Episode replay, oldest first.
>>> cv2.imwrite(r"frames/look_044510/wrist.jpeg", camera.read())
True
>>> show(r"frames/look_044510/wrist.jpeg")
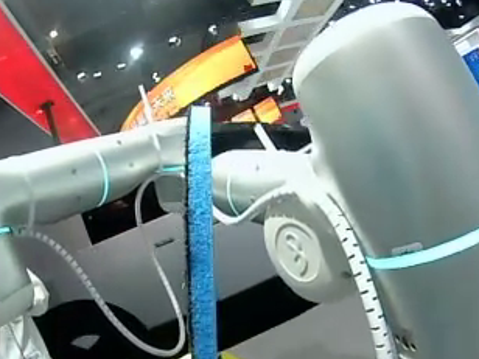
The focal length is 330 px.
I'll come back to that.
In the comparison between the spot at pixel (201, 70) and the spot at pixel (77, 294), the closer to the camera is the spot at pixel (77, 294).
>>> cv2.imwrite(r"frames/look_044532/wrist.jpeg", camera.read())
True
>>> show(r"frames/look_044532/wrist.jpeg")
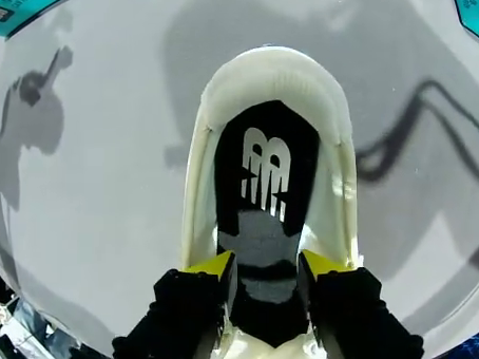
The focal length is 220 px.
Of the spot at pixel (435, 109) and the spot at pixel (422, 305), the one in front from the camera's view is the spot at pixel (435, 109).
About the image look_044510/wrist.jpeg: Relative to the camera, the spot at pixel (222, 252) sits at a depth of 2.57 meters.
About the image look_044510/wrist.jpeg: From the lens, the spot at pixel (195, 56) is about 6.80 meters away.
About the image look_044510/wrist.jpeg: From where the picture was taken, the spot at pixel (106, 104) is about 6.71 meters away.
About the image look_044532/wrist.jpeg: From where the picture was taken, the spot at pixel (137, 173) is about 0.19 meters away.
